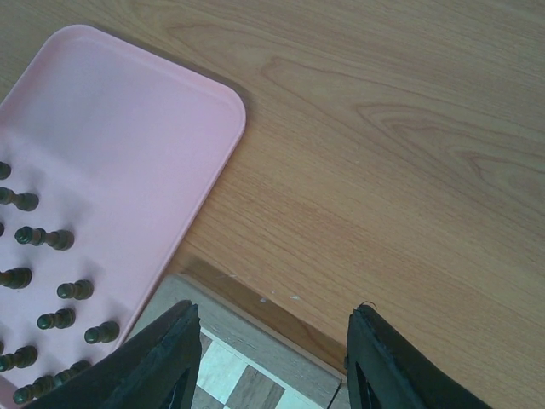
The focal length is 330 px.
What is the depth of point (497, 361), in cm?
23.3
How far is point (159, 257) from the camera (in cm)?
27.2
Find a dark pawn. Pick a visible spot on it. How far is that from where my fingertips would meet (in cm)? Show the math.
Where the fingertips would meet: at (276, 322), depth ≈ 9.5 cm
Dark pawn: at (106, 331), depth ≈ 25.2 cm
Ahead = object depth - fingertip depth = 25.2 - 9.5 = 15.7 cm
Right of the fingertips ≈ -12.8 cm
Down from the fingertips ≈ 6.4 cm
Straight-line distance = √(ahead² + right² + down²) = √(15.7² + (-12.8)² + 6.4²) = 21.2 cm
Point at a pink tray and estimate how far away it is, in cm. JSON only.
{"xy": [122, 138], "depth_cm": 30.0}
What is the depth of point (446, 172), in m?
0.265
